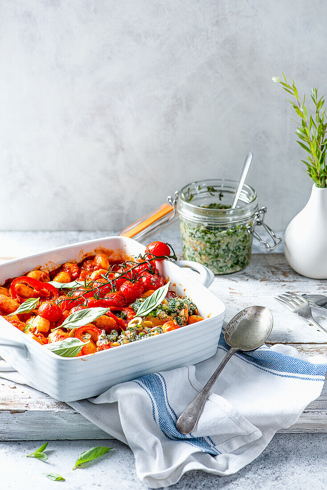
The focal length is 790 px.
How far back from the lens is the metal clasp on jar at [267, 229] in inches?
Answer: 42
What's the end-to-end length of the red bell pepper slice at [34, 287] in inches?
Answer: 2
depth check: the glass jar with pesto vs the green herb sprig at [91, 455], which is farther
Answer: glass jar with pesto
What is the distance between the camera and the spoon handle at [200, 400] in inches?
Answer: 31
